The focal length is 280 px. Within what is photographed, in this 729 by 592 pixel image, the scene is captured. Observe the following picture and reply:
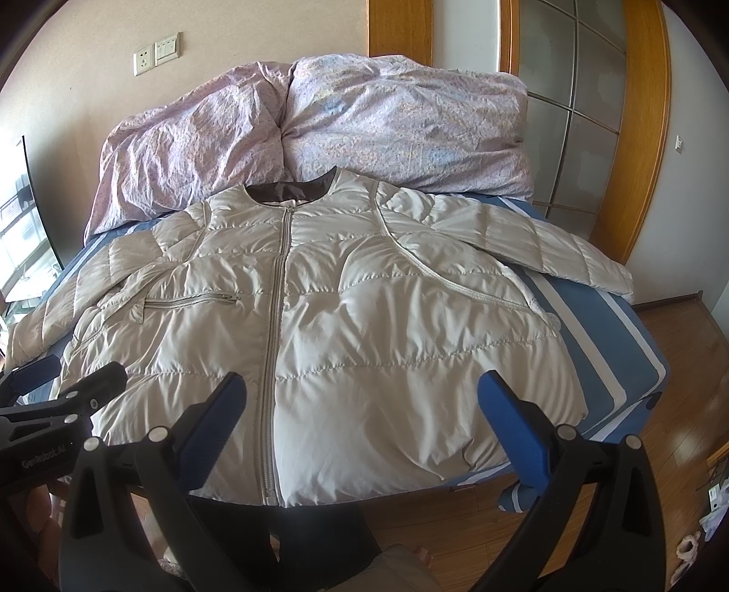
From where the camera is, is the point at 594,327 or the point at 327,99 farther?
the point at 327,99

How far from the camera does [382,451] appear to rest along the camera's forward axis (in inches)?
6.25

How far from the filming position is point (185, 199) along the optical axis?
0.53 metres

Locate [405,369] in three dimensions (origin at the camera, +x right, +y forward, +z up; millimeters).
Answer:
(33, 214, -57)

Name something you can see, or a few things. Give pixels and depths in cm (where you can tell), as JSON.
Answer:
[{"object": "blue striped bed sheet", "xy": [606, 346]}, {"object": "wooden-framed glass door", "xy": [583, 114]}, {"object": "beige quilted puffer jacket", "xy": [356, 319], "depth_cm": 23.8}]

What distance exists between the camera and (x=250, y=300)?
27.2 cm

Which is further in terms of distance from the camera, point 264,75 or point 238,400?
point 264,75

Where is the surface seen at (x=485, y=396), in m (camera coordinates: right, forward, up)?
(0.049, 0.100, -0.040)

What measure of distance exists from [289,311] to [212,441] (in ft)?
0.64

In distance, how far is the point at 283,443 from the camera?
165 mm

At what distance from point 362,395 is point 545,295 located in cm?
29.7

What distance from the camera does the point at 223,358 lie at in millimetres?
210

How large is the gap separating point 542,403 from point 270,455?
0.687ft

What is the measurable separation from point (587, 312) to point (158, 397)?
502 millimetres

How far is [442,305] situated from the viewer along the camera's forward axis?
0.25 m

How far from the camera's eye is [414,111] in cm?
48.9

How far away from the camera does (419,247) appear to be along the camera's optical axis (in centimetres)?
33.2

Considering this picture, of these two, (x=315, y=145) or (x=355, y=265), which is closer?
(x=355, y=265)
